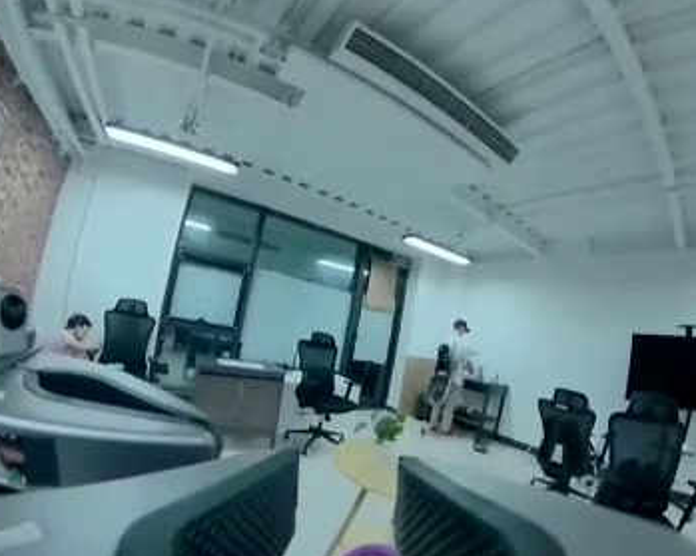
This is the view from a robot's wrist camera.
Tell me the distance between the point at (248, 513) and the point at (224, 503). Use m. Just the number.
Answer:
0.011
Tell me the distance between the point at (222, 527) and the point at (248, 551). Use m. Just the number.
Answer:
0.016
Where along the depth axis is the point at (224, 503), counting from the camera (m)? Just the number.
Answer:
0.056
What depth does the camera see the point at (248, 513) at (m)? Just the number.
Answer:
0.062
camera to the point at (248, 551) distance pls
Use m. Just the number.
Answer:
0.061
